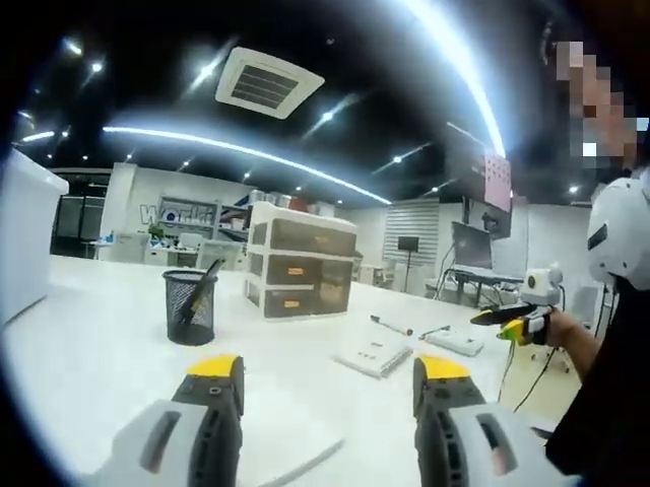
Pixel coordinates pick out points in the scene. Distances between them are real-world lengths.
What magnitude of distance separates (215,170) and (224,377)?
18.056ft

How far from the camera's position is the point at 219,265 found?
0.278 meters

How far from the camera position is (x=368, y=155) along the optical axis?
352.1 cm

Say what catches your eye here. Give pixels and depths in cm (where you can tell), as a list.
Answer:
- white notepad (374, 355): 28.6 cm
- black mesh pen cup (189, 306)
- white desk (91, 355)

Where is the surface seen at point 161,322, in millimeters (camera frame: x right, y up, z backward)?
(-296, -113, -283)

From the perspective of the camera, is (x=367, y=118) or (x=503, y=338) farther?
(x=367, y=118)

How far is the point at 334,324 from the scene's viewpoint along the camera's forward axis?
0.452 metres

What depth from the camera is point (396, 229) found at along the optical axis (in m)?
5.494

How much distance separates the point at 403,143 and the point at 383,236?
3086 mm

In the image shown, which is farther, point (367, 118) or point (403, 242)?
point (403, 242)

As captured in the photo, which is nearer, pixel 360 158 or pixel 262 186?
pixel 360 158

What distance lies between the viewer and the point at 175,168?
12.931ft

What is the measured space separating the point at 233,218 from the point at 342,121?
134.72 inches

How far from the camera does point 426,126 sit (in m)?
2.385

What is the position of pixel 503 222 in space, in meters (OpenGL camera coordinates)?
(1.504, 0.311, -1.379)

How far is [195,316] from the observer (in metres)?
0.251

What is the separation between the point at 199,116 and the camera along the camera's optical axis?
227.1cm

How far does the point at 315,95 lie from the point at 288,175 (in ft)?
9.227
